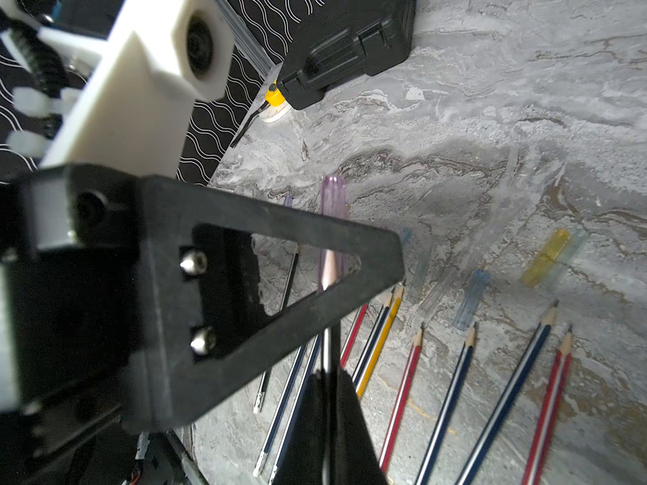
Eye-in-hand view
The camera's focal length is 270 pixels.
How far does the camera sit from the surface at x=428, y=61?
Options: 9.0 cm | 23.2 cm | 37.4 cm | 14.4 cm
37.4 cm
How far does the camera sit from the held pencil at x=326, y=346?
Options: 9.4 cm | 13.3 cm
9.4 cm
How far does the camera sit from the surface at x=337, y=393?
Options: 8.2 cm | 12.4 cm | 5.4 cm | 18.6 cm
8.2 cm
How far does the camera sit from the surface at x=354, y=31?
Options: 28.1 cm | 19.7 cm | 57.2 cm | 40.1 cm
40.1 cm
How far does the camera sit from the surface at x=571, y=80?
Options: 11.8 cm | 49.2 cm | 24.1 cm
24.1 cm
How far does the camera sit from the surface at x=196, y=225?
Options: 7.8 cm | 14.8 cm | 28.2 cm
7.8 cm
